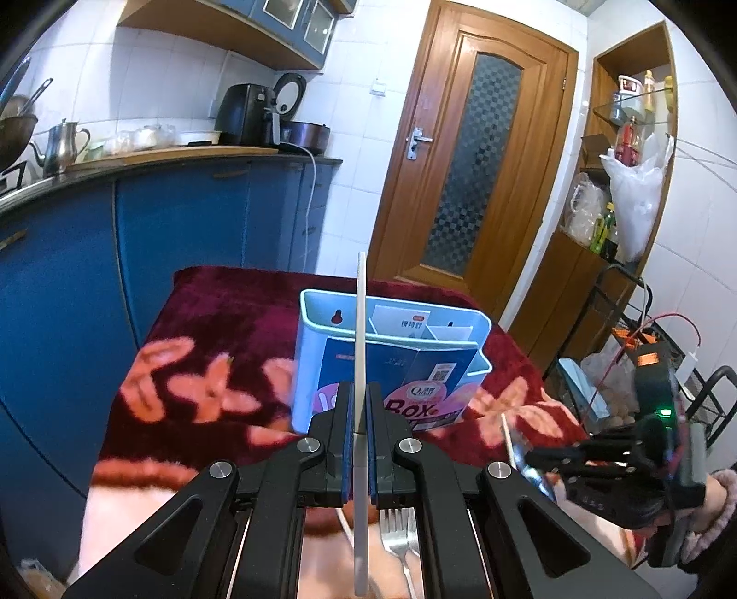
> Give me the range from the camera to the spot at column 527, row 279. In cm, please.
138.2
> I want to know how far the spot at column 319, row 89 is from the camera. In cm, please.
118.9
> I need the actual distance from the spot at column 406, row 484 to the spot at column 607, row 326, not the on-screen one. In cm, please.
89.0
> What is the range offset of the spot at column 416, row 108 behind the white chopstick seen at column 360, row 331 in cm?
99.7
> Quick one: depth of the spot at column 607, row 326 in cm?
60.7
